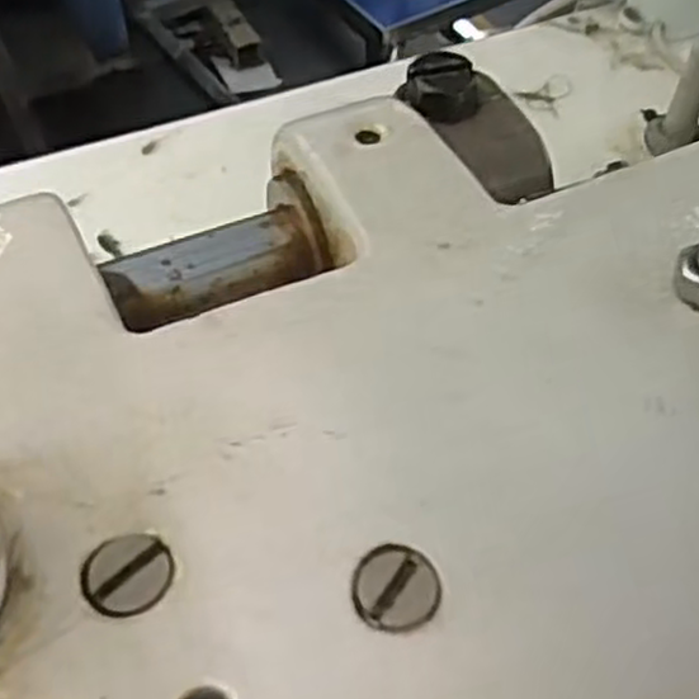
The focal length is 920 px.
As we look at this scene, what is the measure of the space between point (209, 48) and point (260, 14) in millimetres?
169

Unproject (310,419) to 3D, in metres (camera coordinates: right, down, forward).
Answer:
(-0.004, 0.007, 0.094)

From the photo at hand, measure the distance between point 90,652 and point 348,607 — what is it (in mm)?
22

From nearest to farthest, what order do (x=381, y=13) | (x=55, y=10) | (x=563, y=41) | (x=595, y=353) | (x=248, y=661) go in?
(x=248, y=661)
(x=595, y=353)
(x=563, y=41)
(x=381, y=13)
(x=55, y=10)

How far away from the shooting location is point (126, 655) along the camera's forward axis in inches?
3.09

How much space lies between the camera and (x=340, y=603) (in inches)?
3.21

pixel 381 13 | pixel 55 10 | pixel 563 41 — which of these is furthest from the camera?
pixel 55 10

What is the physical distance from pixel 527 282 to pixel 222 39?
5.647 feet

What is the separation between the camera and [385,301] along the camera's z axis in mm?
109

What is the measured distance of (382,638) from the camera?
8.0 centimetres

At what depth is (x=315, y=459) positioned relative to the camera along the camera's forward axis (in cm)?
9.1

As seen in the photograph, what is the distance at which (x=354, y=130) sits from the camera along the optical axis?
12.9 cm

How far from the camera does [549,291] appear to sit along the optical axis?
0.107 meters

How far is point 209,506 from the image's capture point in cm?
8.7

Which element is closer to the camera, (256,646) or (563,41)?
(256,646)

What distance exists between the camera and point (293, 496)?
0.290 feet

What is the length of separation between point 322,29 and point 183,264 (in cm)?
178.4

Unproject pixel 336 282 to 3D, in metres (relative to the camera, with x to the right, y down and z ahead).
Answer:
(-0.001, -0.008, 0.111)

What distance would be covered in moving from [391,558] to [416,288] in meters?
0.037

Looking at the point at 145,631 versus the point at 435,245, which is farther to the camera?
the point at 435,245

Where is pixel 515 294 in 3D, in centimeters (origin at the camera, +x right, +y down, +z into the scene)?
(1.9, -0.6, 10.7)

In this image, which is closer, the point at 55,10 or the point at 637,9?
the point at 637,9
